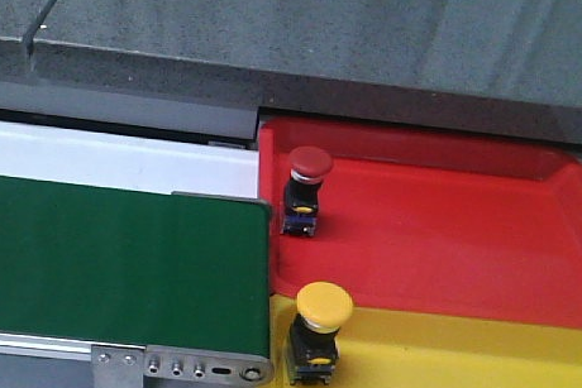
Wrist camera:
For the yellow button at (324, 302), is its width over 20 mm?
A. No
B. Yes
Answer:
B. Yes
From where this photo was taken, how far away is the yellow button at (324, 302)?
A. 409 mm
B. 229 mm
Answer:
A. 409 mm
